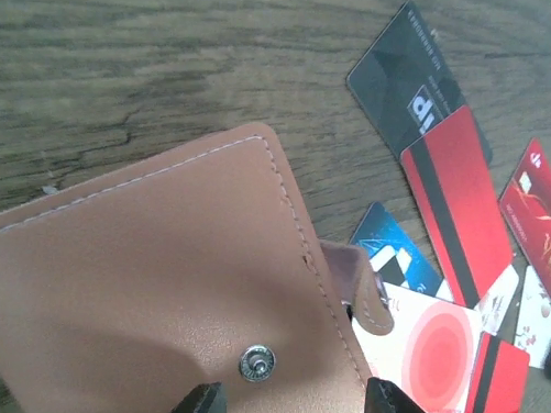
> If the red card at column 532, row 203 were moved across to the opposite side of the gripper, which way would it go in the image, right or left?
left
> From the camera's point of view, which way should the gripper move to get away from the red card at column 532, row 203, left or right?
left
